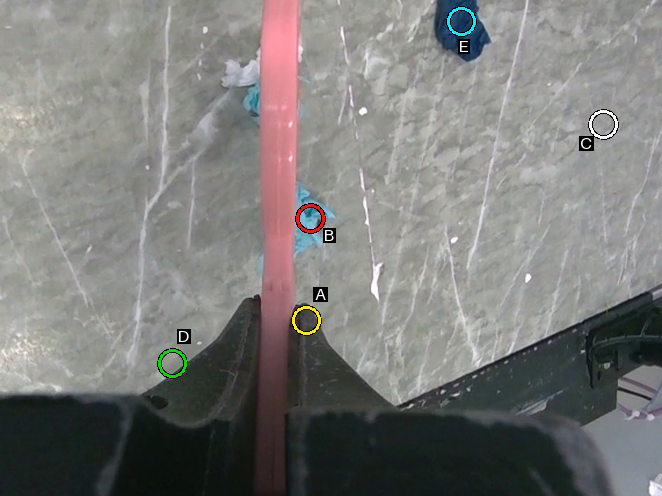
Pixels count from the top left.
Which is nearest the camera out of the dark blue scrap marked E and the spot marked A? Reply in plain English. Pretty sure it's the spot marked A.
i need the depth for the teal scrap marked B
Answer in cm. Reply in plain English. I'd say 35.2 cm.
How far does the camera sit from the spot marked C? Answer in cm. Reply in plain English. I'd estimate 51.4 cm.
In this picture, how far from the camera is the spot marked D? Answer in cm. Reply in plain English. About 34.1 cm from the camera.
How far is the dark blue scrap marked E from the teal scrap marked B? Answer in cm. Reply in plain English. I'd say 20.0 cm.
